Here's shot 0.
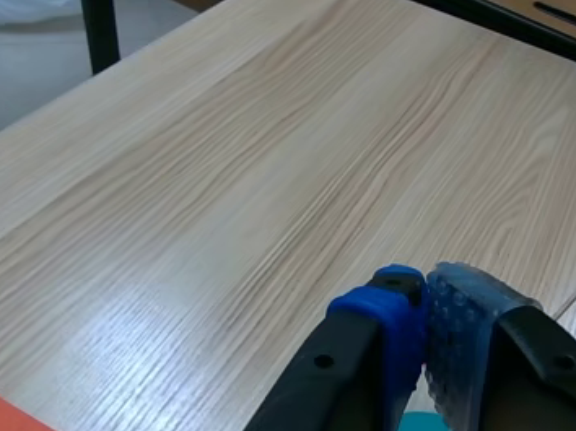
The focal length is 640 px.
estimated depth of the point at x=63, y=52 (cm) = 177.1
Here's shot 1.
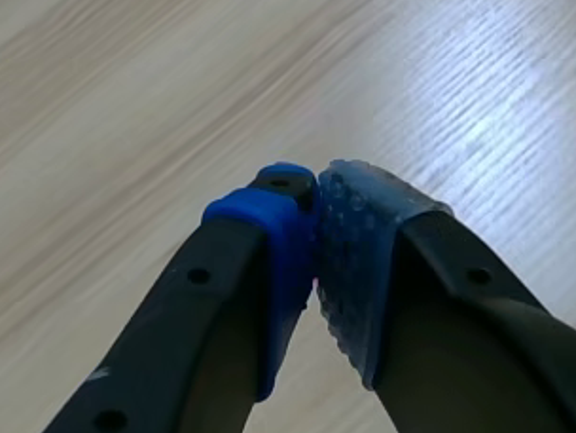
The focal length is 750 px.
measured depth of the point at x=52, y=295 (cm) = 34.4
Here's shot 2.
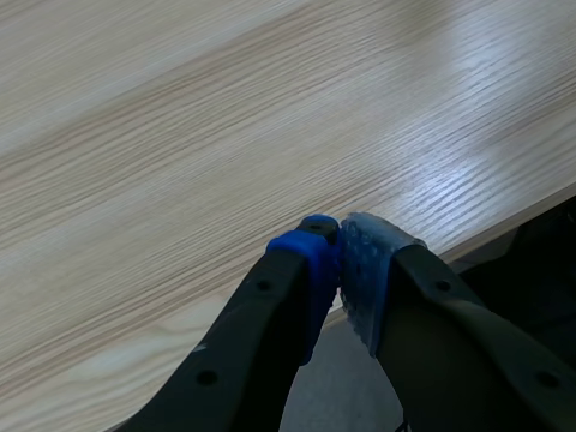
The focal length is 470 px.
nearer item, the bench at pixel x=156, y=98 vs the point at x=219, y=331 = point at x=219, y=331
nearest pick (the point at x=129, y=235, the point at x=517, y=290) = point at x=129, y=235
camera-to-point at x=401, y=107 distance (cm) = 25.9
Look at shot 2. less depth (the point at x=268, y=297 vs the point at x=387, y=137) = point at x=268, y=297
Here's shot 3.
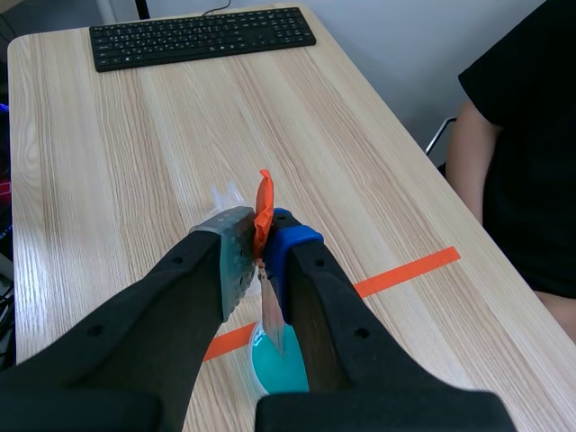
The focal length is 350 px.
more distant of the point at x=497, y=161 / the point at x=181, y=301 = point at x=497, y=161
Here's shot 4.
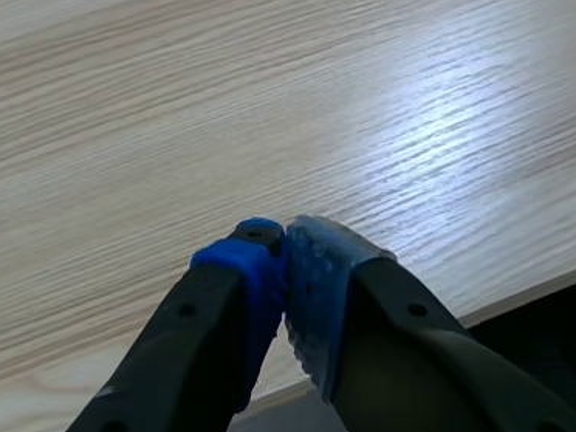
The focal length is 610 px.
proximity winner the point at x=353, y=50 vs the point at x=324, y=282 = point at x=324, y=282
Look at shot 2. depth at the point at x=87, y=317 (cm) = 24.3
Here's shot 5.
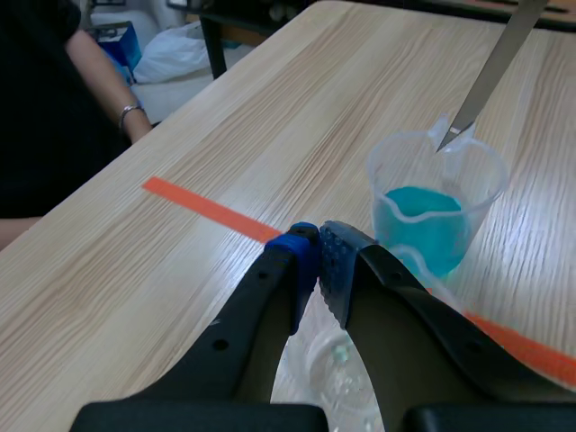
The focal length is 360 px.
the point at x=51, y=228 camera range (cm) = 36.1
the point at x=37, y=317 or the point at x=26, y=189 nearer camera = point at x=37, y=317
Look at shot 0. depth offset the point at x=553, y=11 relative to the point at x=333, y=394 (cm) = 55.9
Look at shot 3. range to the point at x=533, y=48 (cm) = 53.7
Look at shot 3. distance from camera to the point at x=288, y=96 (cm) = 63.0
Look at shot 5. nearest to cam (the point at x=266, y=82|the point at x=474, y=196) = point at x=474, y=196
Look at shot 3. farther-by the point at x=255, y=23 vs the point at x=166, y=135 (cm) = 16.2
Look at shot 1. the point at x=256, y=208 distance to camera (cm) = 10.4
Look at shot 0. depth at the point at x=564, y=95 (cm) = 53.7
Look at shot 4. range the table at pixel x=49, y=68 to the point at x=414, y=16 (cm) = 16.6
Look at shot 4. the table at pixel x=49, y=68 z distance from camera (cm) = 27.2
